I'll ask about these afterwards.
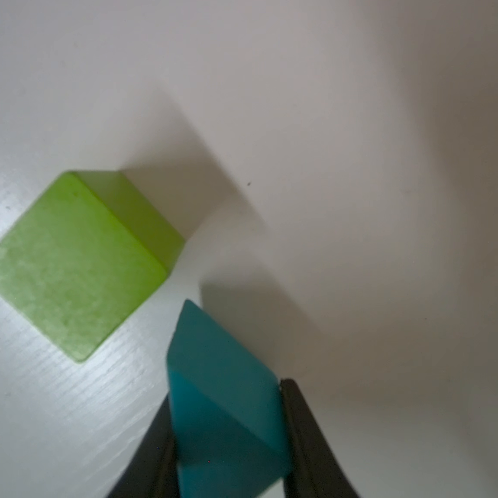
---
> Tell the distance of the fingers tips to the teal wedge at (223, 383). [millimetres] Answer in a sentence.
From the fingertips, the distance to the teal wedge at (223, 383) comes to 28 millimetres.
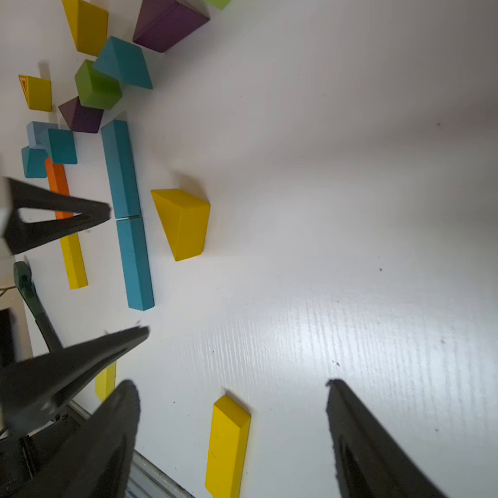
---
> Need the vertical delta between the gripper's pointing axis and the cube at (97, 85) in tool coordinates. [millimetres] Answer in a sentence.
To line the gripper up with the cube at (97, 85) in its own frame, it must move 81 millimetres up.
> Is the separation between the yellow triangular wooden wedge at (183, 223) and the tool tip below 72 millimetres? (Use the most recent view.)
no
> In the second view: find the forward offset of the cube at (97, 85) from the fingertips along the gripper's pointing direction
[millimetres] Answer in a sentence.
The cube at (97, 85) lies ahead of the gripper tips, along the gripper axis, by 240 millimetres.
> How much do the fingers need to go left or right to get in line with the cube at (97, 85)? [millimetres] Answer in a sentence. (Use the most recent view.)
The off-center distance of the cube at (97, 85) from the gripper centerline is 125 millimetres left.
